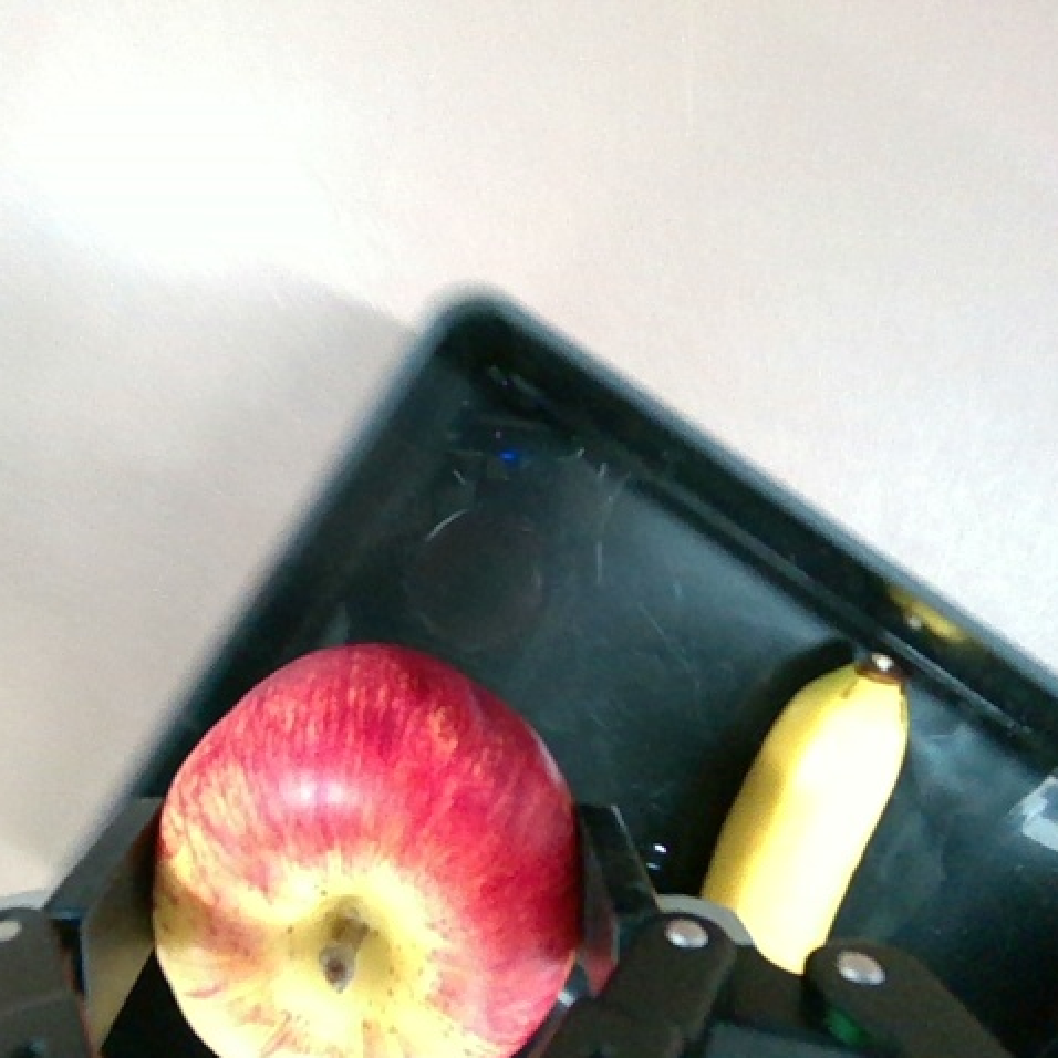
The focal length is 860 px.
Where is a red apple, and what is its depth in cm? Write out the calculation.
Location: (375, 851)
Endpoints: (156, 853), (578, 853)
Span in the image = 578 − 156 = 422 px
Actual span ≈ 6.8 cm
Distance from the camera = focal length × actual span / span in the image = 860 × 6.8 / 422 = 13.9 cm
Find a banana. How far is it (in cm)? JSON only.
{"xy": [808, 808], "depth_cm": 26.5}
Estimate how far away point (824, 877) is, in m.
0.27
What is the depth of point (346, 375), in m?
0.30
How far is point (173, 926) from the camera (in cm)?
13.4
